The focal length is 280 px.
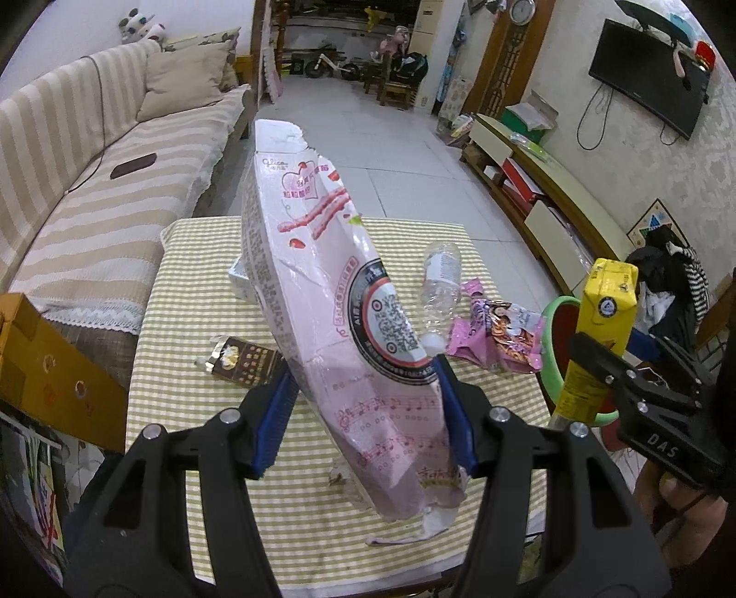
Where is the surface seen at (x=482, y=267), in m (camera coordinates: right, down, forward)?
(0.207, -0.037, 0.472)

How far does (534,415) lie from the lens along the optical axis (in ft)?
1.005

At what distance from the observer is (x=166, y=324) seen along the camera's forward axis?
288 millimetres

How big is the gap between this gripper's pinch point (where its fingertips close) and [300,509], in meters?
0.200

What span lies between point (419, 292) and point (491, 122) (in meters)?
1.766

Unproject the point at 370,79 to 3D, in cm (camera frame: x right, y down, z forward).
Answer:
(5.4, -262.1, 284.8)

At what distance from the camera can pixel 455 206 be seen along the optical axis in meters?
1.441

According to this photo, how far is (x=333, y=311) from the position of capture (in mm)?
94

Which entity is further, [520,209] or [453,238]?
[520,209]

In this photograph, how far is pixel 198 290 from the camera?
1.084ft

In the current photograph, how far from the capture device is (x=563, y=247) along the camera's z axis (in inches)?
43.18

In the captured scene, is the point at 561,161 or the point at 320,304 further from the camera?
the point at 561,161

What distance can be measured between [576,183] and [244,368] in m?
1.777

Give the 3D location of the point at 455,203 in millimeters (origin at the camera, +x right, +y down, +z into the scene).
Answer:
(497, -476, 1471)

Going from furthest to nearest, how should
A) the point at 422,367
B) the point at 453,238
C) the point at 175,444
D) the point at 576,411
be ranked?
the point at 453,238
the point at 576,411
the point at 422,367
the point at 175,444

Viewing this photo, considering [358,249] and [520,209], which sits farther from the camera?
[520,209]

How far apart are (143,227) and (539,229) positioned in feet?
5.187

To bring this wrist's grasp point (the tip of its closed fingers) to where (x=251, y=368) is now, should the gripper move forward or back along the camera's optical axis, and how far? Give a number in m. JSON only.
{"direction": "forward", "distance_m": 0.135}

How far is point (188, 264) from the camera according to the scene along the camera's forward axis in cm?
35.3

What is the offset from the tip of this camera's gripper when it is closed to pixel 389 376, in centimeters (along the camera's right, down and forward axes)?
(0.8, -0.5, -3.8)

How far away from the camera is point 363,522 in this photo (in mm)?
205

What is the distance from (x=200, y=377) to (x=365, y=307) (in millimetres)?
268

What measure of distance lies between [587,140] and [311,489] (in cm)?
196.9

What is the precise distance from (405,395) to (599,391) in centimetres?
15.1

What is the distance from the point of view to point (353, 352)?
93 mm

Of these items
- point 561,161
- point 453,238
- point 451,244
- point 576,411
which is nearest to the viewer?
point 576,411

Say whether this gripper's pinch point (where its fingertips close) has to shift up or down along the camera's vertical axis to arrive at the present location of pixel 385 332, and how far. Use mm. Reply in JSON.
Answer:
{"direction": "up", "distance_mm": 20}
